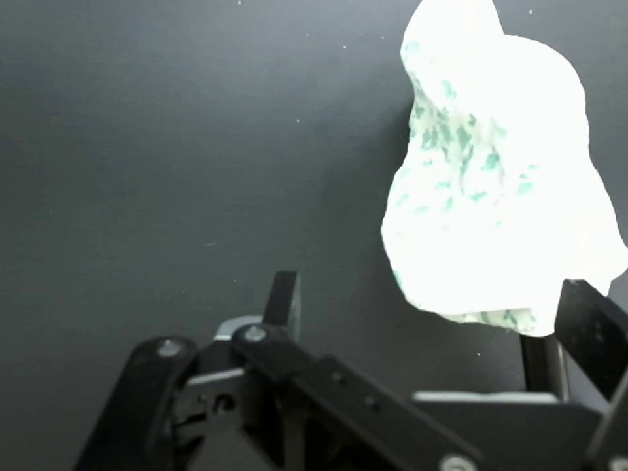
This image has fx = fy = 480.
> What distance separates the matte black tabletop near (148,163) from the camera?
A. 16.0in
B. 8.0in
A
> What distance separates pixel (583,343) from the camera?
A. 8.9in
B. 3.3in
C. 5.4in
C
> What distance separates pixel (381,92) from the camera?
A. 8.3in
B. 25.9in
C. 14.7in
C
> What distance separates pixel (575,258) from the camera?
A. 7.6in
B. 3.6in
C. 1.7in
A
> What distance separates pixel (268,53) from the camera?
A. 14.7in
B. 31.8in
A
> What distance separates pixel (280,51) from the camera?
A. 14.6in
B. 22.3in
A
